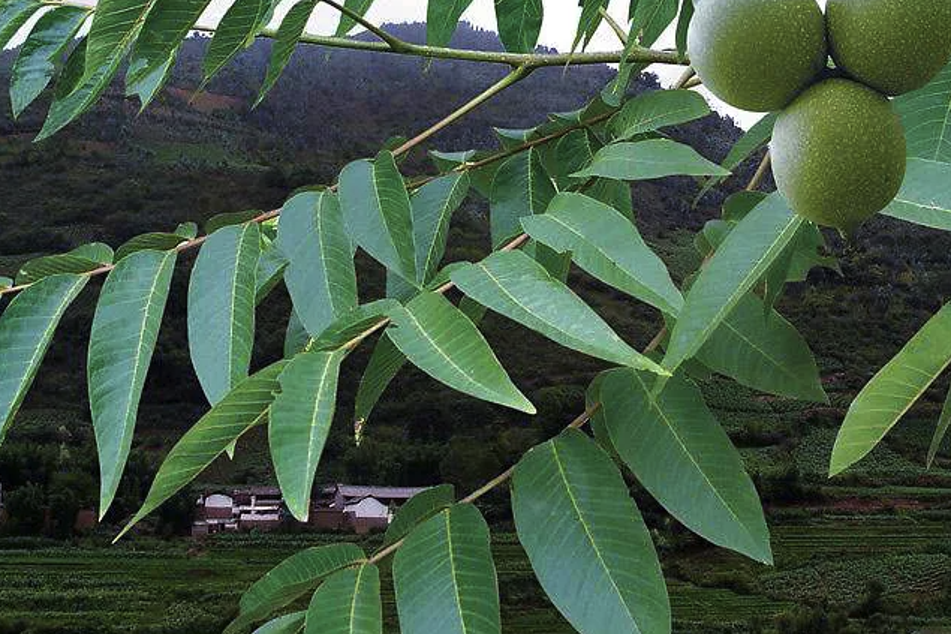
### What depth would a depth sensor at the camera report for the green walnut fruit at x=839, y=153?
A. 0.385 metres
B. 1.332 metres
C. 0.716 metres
A. 0.385 metres

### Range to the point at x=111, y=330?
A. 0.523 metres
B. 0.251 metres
A. 0.523 metres

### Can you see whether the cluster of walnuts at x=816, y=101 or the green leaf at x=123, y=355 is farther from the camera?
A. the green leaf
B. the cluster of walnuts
A. the green leaf

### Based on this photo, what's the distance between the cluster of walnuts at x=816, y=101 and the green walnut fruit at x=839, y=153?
0.017 metres

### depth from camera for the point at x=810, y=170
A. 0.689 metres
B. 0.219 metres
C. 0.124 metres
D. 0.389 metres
D. 0.389 metres

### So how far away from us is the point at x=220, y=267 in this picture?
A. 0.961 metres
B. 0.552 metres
B. 0.552 metres

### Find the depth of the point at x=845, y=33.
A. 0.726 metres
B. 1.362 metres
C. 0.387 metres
C. 0.387 metres

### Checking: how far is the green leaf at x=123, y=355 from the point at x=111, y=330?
0.018 metres

